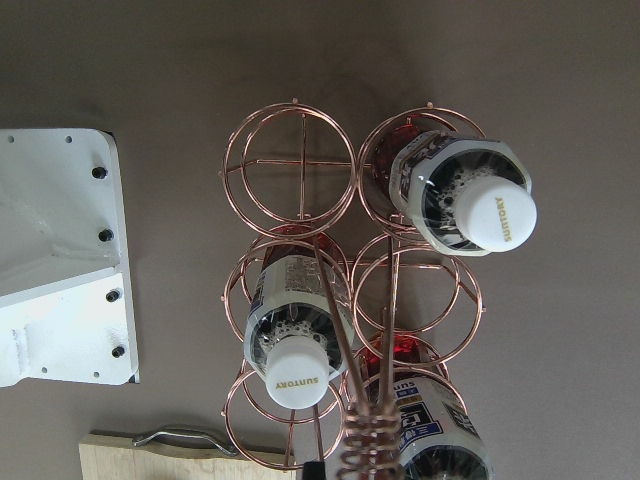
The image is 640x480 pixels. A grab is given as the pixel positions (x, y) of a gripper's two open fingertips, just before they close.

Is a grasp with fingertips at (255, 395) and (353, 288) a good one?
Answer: Yes

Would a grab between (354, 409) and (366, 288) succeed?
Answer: Yes

